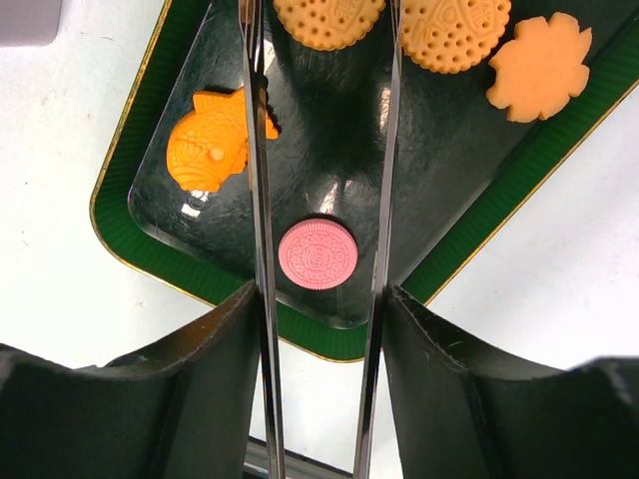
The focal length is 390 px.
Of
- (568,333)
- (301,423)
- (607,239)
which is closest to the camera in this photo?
(607,239)

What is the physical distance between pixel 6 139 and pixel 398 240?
0.22 m

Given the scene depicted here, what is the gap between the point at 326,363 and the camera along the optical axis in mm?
276

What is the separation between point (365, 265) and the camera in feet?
0.76

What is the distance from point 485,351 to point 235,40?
0.17 metres

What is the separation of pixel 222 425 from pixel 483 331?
0.706 ft

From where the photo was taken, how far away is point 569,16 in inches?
6.21

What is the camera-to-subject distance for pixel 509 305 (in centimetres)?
24.9

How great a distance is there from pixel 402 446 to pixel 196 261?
165 mm

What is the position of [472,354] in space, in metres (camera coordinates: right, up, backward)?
(0.030, -0.023, -0.078)

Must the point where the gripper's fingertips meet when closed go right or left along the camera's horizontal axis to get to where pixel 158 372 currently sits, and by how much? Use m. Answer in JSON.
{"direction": "left", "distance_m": 0.026}

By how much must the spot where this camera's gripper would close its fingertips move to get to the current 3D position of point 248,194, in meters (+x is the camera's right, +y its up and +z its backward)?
(-0.040, 0.043, -0.063)

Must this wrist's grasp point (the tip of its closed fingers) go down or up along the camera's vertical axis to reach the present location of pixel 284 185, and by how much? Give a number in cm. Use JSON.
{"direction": "up", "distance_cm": 4.7}

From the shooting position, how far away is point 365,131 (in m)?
0.20

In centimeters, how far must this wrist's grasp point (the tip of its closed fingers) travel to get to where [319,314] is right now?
10.6

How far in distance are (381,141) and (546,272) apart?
0.438 ft

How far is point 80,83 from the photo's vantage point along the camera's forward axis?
0.621 feet

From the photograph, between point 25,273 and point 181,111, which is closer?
point 181,111

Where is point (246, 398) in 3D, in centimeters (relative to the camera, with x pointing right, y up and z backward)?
(-2.3, -4.6, -11.4)

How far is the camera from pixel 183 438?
0.07 metres

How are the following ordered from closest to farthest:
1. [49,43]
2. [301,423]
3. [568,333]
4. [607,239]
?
[49,43], [607,239], [568,333], [301,423]

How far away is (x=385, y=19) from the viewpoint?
17.0 cm

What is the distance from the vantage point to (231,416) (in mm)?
97

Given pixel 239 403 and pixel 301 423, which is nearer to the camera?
pixel 239 403

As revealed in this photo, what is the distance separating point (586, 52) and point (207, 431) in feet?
0.66

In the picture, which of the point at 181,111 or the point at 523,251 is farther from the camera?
the point at 523,251

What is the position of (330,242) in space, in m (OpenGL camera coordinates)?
(0.004, -0.001, -0.216)
